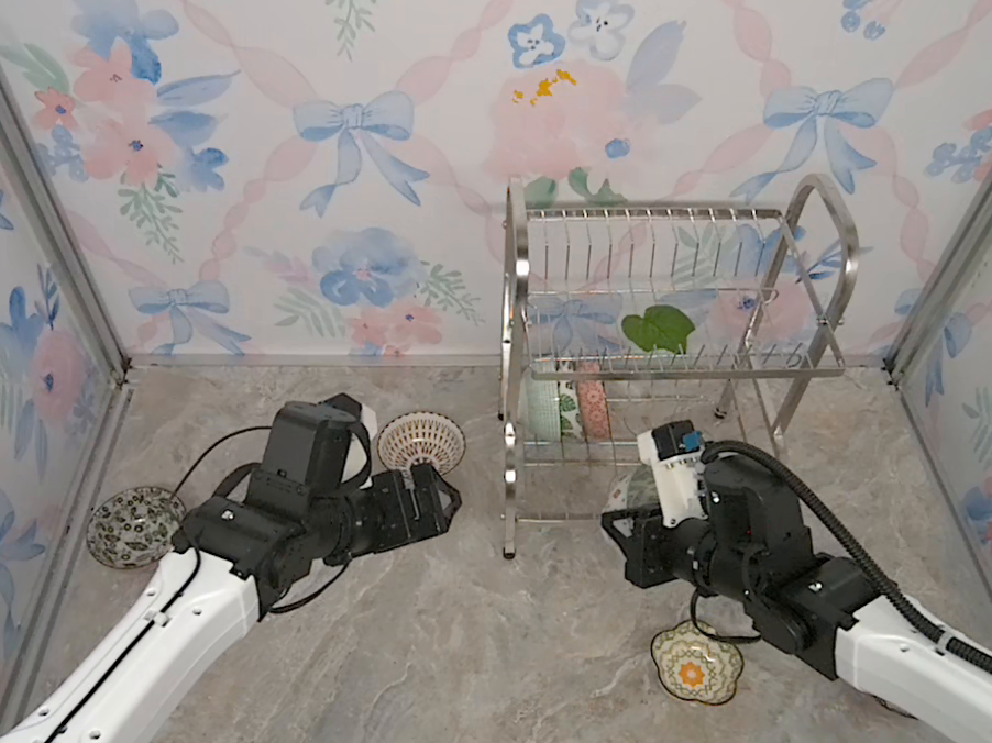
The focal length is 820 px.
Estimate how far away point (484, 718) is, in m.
0.893
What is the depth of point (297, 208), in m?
1.072
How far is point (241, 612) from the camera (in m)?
0.543
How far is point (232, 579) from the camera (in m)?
0.534
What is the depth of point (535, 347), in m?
1.245
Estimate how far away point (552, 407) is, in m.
1.011
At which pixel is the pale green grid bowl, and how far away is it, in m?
(539, 395), 1.018 m
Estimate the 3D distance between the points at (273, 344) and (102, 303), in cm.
24.4
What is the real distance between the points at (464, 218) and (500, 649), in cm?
55.1
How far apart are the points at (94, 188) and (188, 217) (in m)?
0.116
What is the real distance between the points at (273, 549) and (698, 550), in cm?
36.4
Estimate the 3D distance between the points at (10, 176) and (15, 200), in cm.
3.3
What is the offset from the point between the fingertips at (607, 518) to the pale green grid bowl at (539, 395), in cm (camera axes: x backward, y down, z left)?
-18.0, -13.7, 5.3
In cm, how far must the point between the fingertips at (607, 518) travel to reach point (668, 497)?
10.6
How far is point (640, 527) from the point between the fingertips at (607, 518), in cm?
11.0
